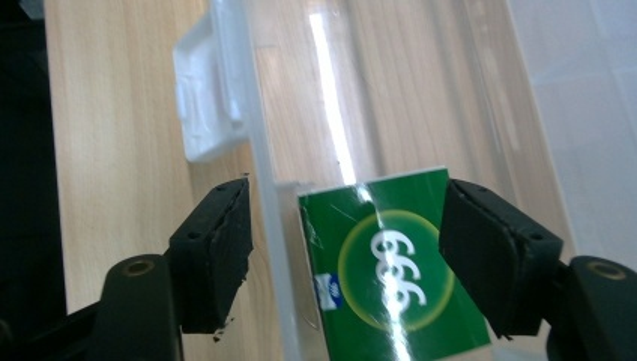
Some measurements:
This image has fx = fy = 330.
Query: distance from camera to the green box at (x=391, y=271)? [inches]
Result: 5.9
Query: In this picture, how far from the camera is point (x=111, y=202)? [inches]
Result: 8.5
Query: Q: distance between the green box at (x=391, y=271) and point (x=144, y=134)? [inches]
Result: 7.4
Query: Which would the camera see as farther away: point (x=247, y=321) or point (x=621, y=214)?
Result: point (x=621, y=214)
Query: I'd like the distance from the camera to point (x=574, y=140). [inches]
Result: 10.2
Query: How far is point (x=144, y=134) from where the picture was taken? [inches]
Result: 8.9
Query: Report the point-to-point distance between point (x=135, y=81) and point (x=510, y=66). [inches]
Result: 11.4
